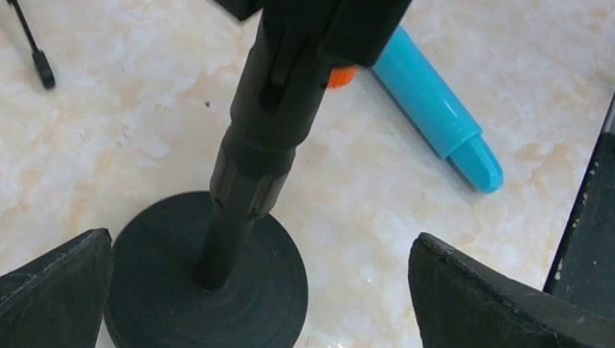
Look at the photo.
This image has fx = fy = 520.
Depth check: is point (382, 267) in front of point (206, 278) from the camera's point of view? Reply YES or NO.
NO
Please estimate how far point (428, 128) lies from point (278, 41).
About 10.1 inches apart.
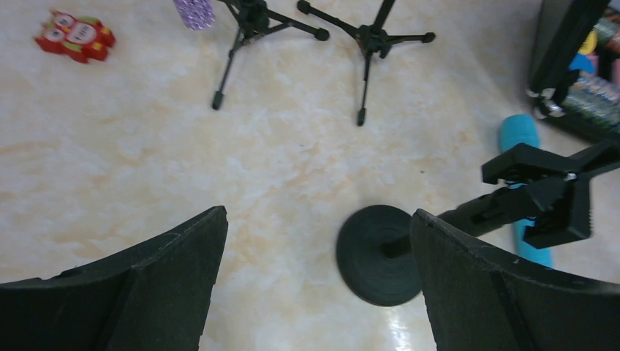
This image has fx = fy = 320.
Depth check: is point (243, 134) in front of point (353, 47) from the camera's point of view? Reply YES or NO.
YES
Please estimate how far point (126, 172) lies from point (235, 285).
About 6.6 inches apart.
